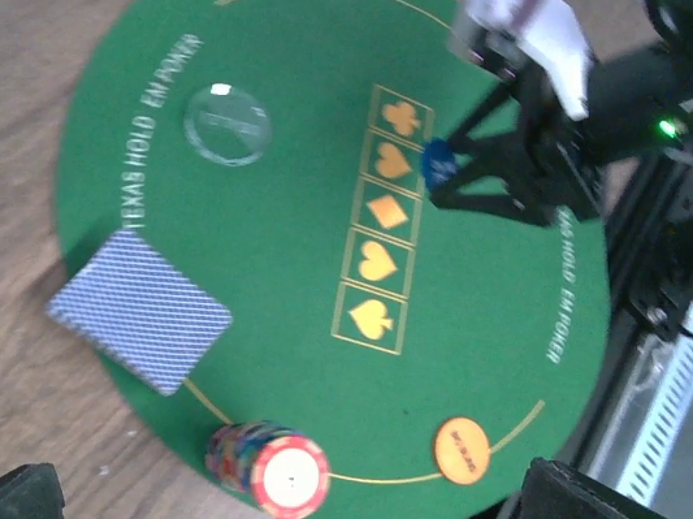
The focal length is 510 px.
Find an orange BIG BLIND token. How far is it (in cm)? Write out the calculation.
Location: (460, 445)
Edges: (462, 418), (462, 484)
Size in pixels = 484 - 418 = 66 px
True size: about 4.9 cm
Depth = focal length * true size / size in pixels = 510 * 4.9 / 66 = 37.9 cm
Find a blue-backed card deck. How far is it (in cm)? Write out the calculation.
Location: (129, 302)
Edges: (84, 268), (198, 361)
Size in pixels = sqrt((198 - 84)^2 + (361 - 268)^2) = 147 px
True size: about 8.6 cm
Depth = focal length * true size / size in pixels = 510 * 8.6 / 147 = 29.8 cm
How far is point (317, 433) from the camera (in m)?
0.355
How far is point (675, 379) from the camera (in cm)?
48.8
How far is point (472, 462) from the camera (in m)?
0.390
